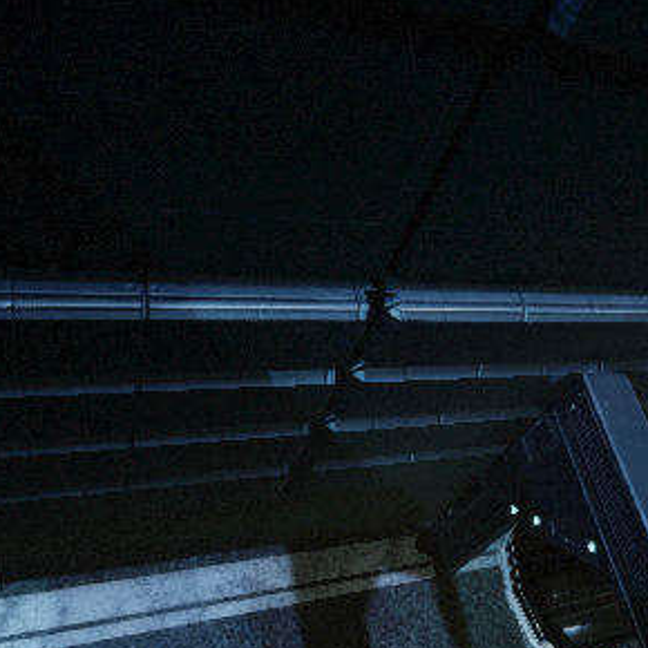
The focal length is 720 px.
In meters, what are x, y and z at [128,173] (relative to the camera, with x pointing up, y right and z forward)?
(0.81, -1.03, 4.25)

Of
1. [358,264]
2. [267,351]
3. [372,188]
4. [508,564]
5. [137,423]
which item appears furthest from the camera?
[508,564]

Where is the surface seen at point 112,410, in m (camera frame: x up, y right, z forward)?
(-0.69, -1.58, 5.91)

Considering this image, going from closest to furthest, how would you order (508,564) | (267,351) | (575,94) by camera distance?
(575,94), (267,351), (508,564)

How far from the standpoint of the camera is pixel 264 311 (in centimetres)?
525

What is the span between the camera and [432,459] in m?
8.21

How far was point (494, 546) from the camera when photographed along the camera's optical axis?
36.4ft

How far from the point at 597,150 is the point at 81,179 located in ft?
10.4

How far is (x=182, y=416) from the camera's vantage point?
621cm

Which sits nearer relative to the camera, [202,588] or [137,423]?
[137,423]

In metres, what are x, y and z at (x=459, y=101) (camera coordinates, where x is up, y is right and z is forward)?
(1.28, 0.80, 4.16)

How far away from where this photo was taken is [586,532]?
23.6 feet

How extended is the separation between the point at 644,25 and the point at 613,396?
422 cm

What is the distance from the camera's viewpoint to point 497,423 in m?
7.71

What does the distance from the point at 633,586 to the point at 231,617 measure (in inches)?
216

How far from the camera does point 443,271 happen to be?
18.1 ft

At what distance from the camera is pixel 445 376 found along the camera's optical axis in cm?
656

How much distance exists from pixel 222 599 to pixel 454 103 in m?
7.74

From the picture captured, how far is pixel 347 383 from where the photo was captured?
255 inches

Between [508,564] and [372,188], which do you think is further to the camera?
[508,564]

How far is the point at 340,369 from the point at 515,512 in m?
3.46

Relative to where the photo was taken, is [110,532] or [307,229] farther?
[110,532]

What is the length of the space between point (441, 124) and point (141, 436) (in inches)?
151
